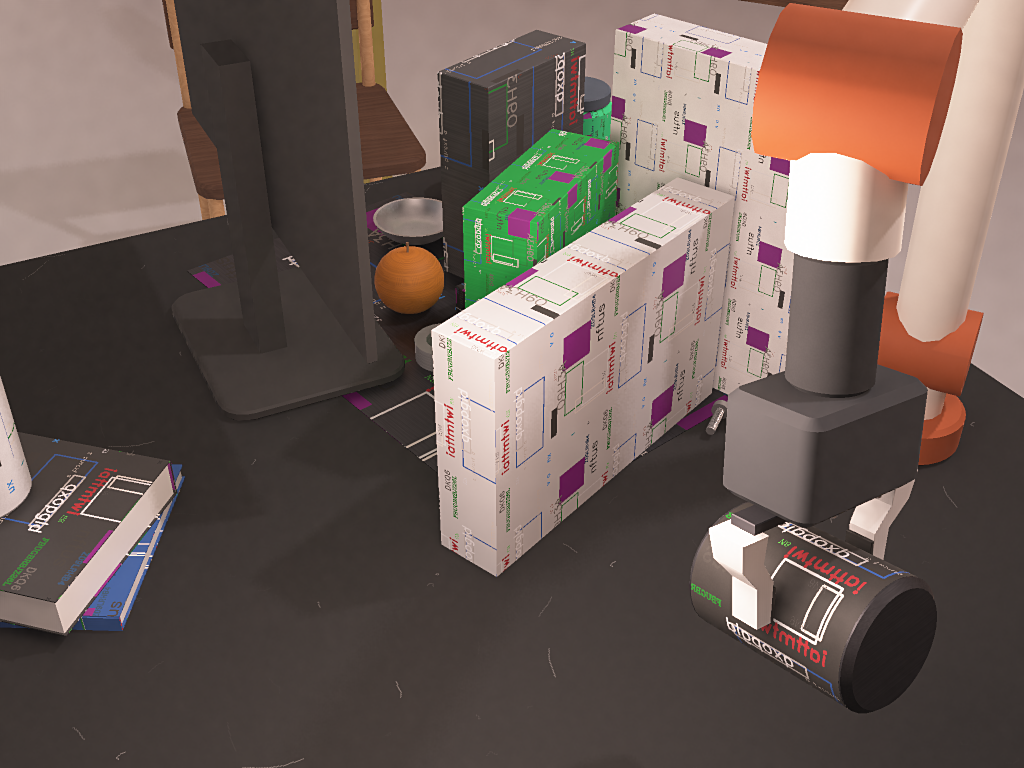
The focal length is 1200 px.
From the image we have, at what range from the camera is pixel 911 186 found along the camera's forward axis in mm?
3229

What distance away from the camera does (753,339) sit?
1.01 meters

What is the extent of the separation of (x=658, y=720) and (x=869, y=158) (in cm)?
40.7

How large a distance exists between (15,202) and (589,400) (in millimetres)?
2690

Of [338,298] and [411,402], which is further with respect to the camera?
[411,402]

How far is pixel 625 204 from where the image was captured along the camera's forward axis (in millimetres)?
1040

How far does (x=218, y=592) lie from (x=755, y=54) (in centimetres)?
56.6

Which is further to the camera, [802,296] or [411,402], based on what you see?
[411,402]

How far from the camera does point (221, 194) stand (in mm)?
2210

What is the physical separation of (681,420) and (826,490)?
1.530 ft

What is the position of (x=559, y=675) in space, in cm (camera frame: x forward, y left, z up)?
(80.1, -3.2, -19.4)

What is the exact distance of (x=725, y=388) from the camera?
1056 millimetres

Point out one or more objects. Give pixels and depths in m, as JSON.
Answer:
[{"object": "bowl", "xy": [411, 220], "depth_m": 1.313}, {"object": "box", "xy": [576, 370], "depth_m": 0.852}]

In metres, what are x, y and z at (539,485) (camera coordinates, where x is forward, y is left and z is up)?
(0.872, -0.020, -0.074)

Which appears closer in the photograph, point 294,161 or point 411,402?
point 294,161

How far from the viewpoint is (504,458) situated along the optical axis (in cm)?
81.9

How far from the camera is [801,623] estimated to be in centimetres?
59.3

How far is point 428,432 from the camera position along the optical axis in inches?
39.92
